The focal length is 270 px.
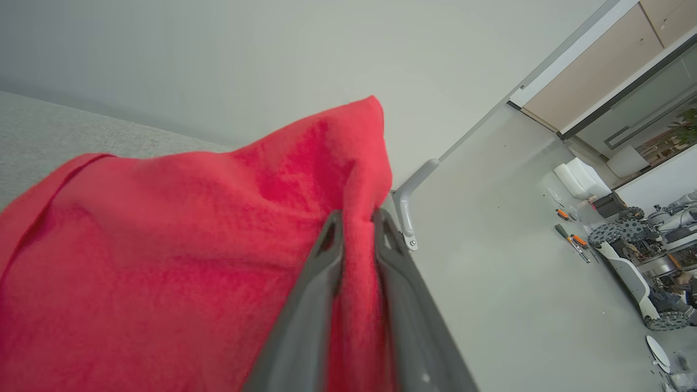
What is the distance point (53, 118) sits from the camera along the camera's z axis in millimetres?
200

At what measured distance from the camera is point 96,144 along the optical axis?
20.8 cm

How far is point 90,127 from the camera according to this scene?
0.212 meters

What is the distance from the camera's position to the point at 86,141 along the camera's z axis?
204mm

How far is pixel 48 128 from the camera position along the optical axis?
0.193 metres
